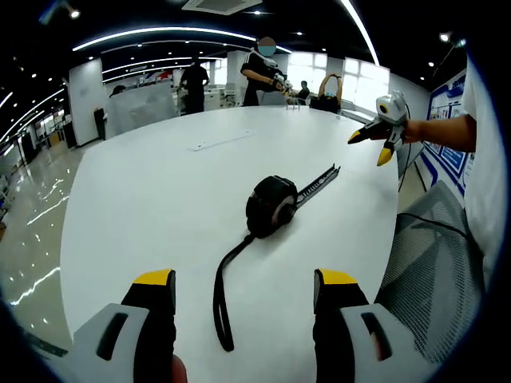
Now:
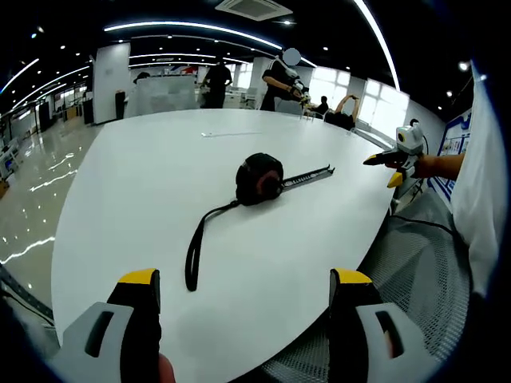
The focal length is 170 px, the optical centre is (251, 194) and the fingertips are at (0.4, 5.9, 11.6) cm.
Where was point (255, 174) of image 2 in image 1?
[269, 205]
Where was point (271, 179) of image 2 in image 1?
[286, 206]
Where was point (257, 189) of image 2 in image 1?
[273, 222]
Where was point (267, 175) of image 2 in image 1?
[282, 204]
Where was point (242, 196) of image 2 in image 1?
[255, 230]
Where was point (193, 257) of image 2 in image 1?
[221, 316]
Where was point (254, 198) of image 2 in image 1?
[269, 229]
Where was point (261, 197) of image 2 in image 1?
[277, 226]
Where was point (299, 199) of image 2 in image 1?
[313, 215]
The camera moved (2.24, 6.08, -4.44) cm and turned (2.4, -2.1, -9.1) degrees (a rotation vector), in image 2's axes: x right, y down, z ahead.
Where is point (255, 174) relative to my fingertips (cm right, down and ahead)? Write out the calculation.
Same point in image 1: (269, 205)
Lens distortion: small
Corrected for the turn = (269, 205) rotated by (-2.4, 2.1, 9.1) degrees = (273, 215)
Shift in y = 215 - 174 = 41 px
Pixels from centre = 215 - 194 = 21 px
Depth = (focal length * move down - pixels from centre * move ahead) / shift = (170 * 6.08 - 21 * (-4.44)) / 41 = (1033.6 - (-93.24)) / 41 = 1126.84 / 41 = 27.5 cm
Right of the camera = (x - centre x) * depth / focal length = (255 - 251) * 27.5 / 170 = 0.6 cm
Down from the camera = (y - centre y) * depth / focal length = (174 - 194) * 27.5 / 170 = -3.2 cm
Offset = (right, down, depth) - fingertips = (0.6, -3.2, 27.5) - (0.4, 5.9, 11.6) = (0.2, -9.1, 15.9) cm
Between the fingers? no
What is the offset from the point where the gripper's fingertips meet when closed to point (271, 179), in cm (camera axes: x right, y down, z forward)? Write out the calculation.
Same point in image 1: (286, 206)
Lens distortion: small
Corrected for the turn = (286, 206) rotated by (-2.4, 2.1, 9.1) degrees = (290, 219)
Shift in y = 219 - 179 = 40 px
Pixels from centre = 219 - 194 = 25 px
Depth = (focal length * move down - pixels from centre * move ahead) / shift = (170 * 6.08 - 25 * (-4.44)) / 40 = (1033.6 - (-111)) / 40 = 1144.6 / 40 = 28.6 cm
Right of the camera = (x - centre x) * depth / focal length = (271 - 251) * 28.6 / 170 = 3.4 cm
Down from the camera = (y - centre y) * depth / focal length = (179 - 194) * 28.6 / 170 = -2.5 cm
Offset = (right, down, depth) - fingertips = (3.4, -2.5, 28.6) - (0.4, 5.9, 11.6) = (3.0, -8.4, 17.0) cm
Between the fingers? no
